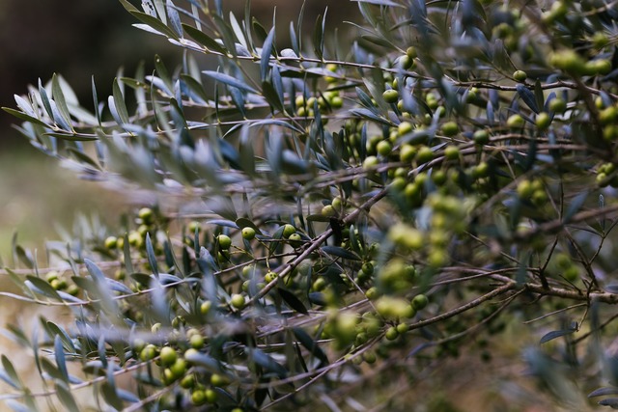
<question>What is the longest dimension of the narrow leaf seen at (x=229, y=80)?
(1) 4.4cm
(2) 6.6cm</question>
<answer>1</answer>
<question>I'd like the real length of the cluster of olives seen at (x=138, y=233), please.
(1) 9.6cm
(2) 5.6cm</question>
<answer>2</answer>
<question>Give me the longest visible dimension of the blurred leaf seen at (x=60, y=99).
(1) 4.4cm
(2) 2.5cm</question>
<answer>1</answer>
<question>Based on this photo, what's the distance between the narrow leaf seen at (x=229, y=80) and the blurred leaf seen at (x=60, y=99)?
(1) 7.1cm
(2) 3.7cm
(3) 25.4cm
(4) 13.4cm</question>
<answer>4</answer>
